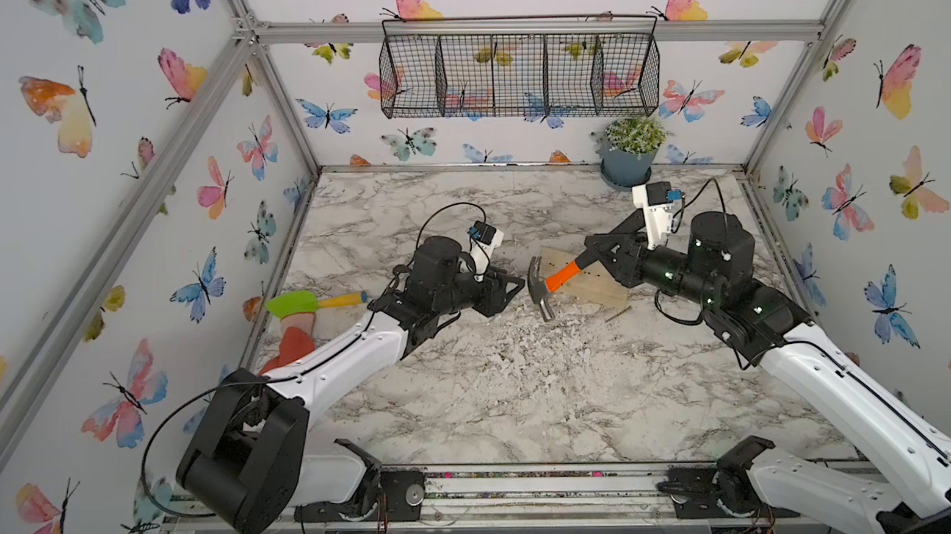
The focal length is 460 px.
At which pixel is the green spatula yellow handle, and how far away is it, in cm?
(287, 304), 99.1 cm
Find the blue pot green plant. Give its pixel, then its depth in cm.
(627, 146), 109.8 cm
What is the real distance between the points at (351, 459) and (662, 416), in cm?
53.9
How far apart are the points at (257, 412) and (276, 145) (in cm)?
80.2
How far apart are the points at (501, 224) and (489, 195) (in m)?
0.100
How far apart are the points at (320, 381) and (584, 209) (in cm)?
79.5
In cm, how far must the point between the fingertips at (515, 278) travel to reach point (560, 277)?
11.9
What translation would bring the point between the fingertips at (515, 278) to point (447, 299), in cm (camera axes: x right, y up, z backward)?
-10.5, -1.2, 13.3
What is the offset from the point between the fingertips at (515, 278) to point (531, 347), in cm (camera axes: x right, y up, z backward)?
3.3, -15.1, -8.6
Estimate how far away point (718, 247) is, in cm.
52.9
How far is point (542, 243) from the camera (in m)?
1.084
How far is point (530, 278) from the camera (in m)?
0.780
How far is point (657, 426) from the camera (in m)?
0.828
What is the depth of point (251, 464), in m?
0.414
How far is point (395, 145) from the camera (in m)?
1.227
